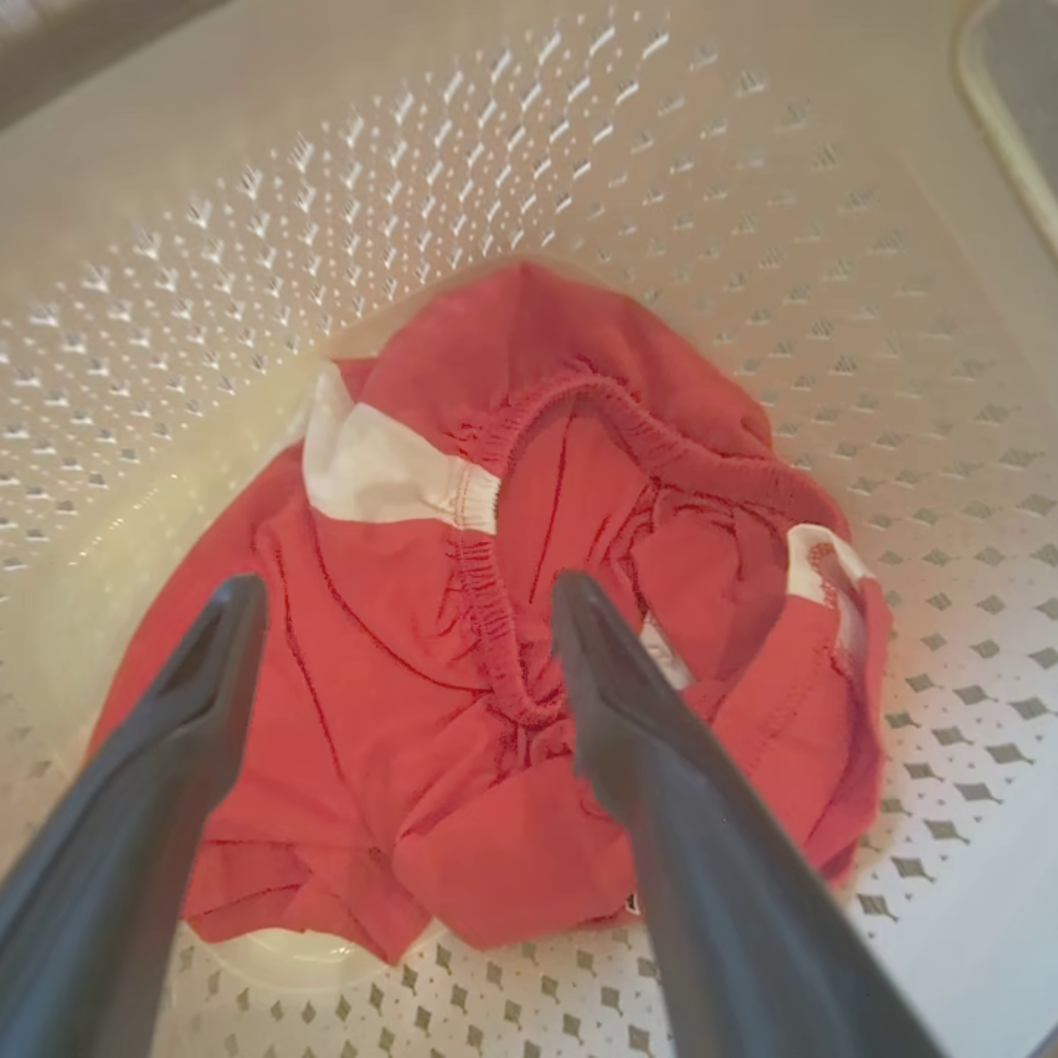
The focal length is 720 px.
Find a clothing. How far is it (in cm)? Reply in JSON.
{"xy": [404, 676], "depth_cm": 23.0}
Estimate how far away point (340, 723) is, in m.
0.225
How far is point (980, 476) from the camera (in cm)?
17.2
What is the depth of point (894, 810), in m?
0.183
